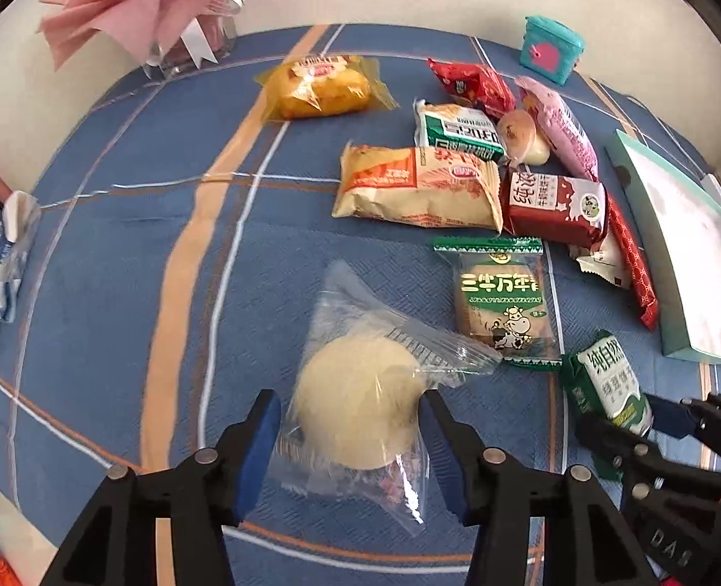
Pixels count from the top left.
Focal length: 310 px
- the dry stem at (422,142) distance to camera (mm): dry stem not found
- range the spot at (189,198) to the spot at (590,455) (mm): 313
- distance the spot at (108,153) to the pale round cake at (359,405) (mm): 375
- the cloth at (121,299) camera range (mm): 164
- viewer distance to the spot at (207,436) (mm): 134
